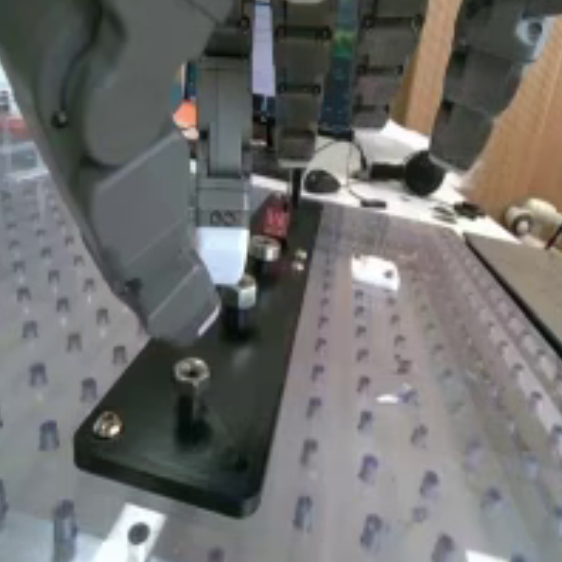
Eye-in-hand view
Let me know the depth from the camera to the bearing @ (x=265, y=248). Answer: roughly 278 mm
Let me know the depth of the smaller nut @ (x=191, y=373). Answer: roughly 156 mm
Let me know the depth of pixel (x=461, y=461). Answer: roughly 171 mm
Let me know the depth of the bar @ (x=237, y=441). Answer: roughly 152 mm
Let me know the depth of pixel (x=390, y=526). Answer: roughly 139 mm
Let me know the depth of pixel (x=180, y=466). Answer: roughly 138 mm
